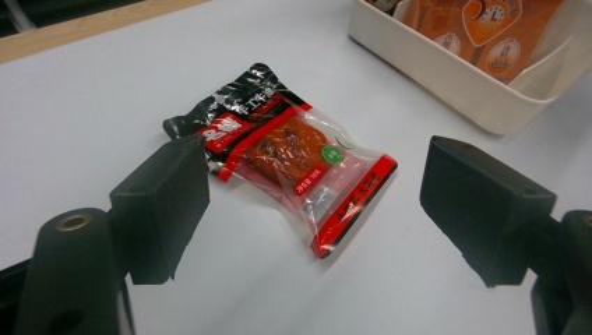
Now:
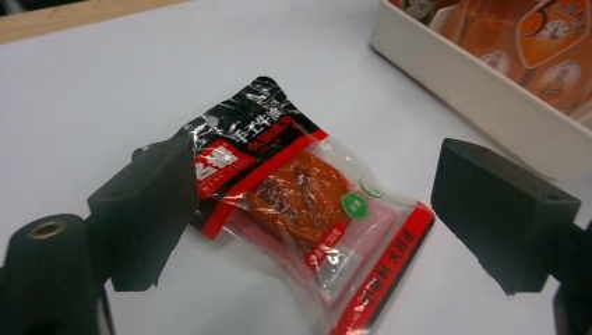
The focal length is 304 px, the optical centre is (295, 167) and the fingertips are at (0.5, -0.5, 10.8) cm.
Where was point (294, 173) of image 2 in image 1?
[285, 133]
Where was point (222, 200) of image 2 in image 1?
[231, 153]
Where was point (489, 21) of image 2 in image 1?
[439, 9]
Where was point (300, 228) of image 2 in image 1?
[290, 169]
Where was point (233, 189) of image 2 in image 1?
[239, 145]
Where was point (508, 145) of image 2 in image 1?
[463, 111]
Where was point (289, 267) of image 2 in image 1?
[283, 199]
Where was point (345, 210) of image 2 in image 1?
[324, 157]
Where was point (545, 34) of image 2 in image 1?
[486, 17]
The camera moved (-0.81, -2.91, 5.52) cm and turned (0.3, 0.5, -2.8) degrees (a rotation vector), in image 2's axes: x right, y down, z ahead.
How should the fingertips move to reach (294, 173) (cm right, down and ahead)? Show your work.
In image 1: (285, 133)
Lens distortion: small
Without the rotation = (285, 133) rotated by (-0.3, -0.5, 2.8) degrees = (284, 134)
Parallax in y = 134 − 173 = -39 px
Pixels from centre = 134 − 167 = -33 px
Depth = (focal length × move down − pixels from centre × move ahead) / parallax = (304 × (-2.91) − (-33) × 5.52) / (-39) = (-884.64 − (-182.16)) / (-39) = -702.48 / (-39) = 18.0 cm
Right of the camera = (x − centre x) × depth / focal length = (294 − 295) × 18.0 / 304 = -0.1 cm
Down from the camera = (y − centre y) × depth / focal length = (173 − 167) × 18.0 / 304 = 0.4 cm
From the fingertips = (right, down, depth) − fingertips = (-0.1, 0.4, 18.0) − (0.5, -0.5, 10.8) = (-0.6, 0.9, 7.2) cm
Would the fingertips close on that exact spot? no
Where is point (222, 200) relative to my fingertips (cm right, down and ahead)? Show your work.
In image 1: (231, 153)
Lens distortion: small
Without the rotation = (231, 153) rotated by (-0.3, -0.5, 2.8) degrees = (229, 151)
Parallax in y = 151 − 200 = -49 px
Pixels from centre = 151 − 167 = -16 px
Depth = (focal length × move down − pixels from centre × move ahead) / parallax = (304 × (-2.91) − (-16) × 5.52) / (-49) = (-884.64 − (-88.32)) / (-49) = -796.32 / (-49) = 16.3 cm
Right of the camera = (x − centre x) × depth / focal length = (222 − 295) × 16.3 / 304 = -3.9 cm
Down from the camera = (y − centre y) × depth / focal length = (200 − 167) × 16.3 / 304 = 1.8 cm
From the fingertips = (right, down, depth) − fingertips = (-3.9, 1.8, 16.3) − (0.5, -0.5, 10.8) = (-4.4, 2.3, 5.5) cm
Would the fingertips close on that exact spot? no
